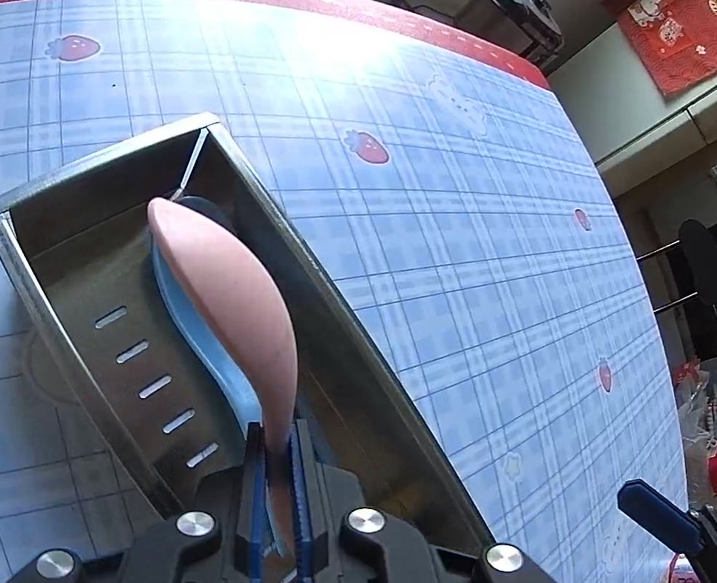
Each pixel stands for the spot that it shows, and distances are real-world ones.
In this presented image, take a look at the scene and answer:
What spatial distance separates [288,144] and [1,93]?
157mm

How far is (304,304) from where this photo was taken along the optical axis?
17.3 centimetres

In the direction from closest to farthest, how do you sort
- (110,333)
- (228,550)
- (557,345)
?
(228,550) → (110,333) → (557,345)

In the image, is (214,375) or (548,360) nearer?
(214,375)

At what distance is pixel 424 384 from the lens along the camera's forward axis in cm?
22.7

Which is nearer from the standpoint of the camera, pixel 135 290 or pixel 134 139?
pixel 134 139

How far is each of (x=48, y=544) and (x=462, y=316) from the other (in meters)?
0.24

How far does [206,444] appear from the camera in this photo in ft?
0.51

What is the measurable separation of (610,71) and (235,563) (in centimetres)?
189.4

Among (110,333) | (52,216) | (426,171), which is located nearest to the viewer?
(52,216)

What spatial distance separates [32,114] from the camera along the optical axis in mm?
159

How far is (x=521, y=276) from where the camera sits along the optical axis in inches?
12.20

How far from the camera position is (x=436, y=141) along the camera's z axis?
311 mm

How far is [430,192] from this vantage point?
11.17 inches

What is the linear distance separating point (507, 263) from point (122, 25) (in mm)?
293

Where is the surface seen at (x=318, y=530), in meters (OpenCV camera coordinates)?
(-0.006, 0.044, 0.074)

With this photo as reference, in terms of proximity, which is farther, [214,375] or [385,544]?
[214,375]

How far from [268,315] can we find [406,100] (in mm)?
268

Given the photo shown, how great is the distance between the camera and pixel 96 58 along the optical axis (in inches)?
7.38

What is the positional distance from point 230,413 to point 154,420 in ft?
0.10

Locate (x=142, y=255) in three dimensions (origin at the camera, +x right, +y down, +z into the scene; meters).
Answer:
(-0.087, -0.016, 0.168)

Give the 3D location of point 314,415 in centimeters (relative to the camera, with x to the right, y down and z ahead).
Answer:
(-1.8, 5.3, 18.4)

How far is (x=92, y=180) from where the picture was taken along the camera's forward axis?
0.13 meters
